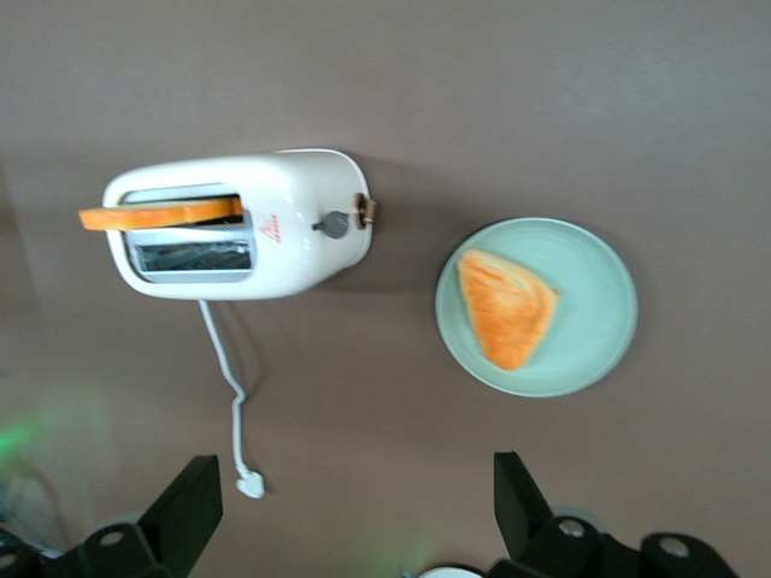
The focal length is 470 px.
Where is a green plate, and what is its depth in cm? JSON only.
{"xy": [602, 326], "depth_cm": 48.0}
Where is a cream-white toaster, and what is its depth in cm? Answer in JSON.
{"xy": [242, 222], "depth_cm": 41.8}
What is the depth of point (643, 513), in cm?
53.6
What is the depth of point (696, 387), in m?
0.479
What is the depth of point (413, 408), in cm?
58.8
